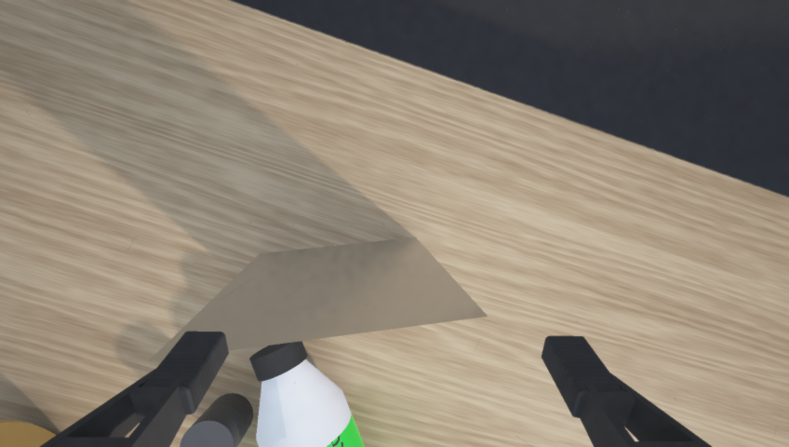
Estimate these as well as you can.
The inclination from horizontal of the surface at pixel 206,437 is 0 degrees.
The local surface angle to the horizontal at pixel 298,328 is 77 degrees.
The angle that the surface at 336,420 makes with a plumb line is 37 degrees.
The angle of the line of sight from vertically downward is 7 degrees.
